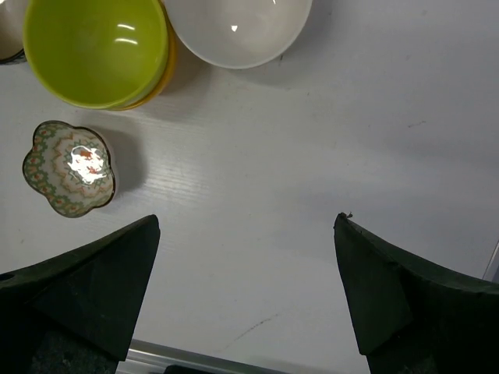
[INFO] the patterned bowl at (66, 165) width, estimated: 0.095 meters
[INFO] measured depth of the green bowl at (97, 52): 0.268 meters
